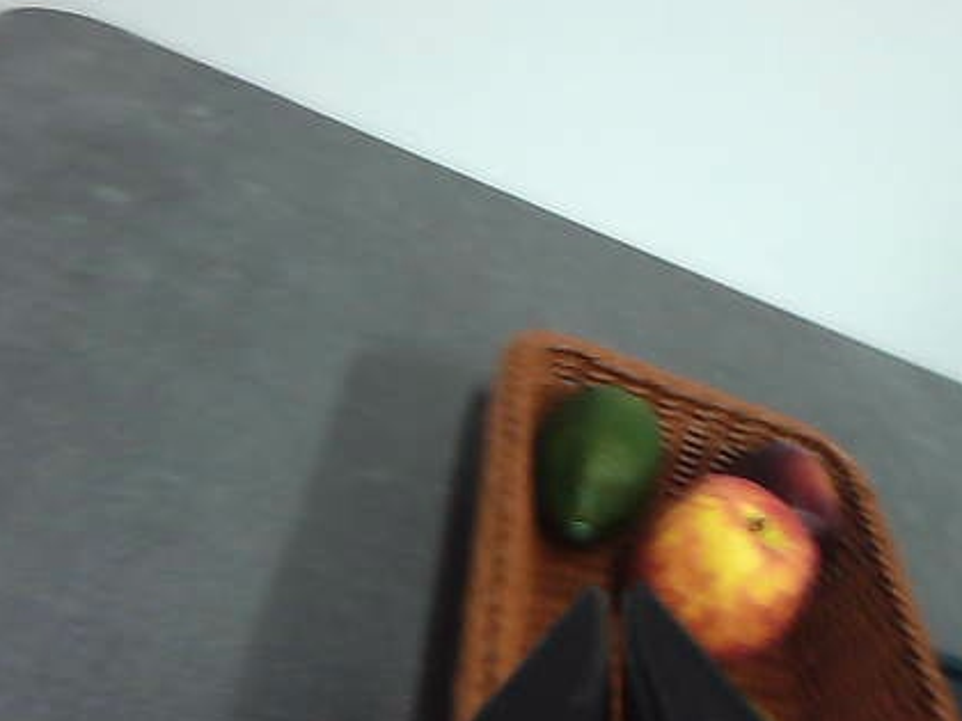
Considering the brown basket near (857, 692) and the red-and-yellow apple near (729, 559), which is farther from the gripper's fingertip position?
brown basket
which direction does the brown basket near (857, 692) need to be dragged to reach the green fruit near (596, 456), right or left?
left
To put the brown basket near (857, 692) at the green fruit near (596, 456), which way in the frame must it move? Answer with up or down.
up
Would going 20 centimeters forward take the gripper's fingertips beyond the green fruit near (596, 456)?
no
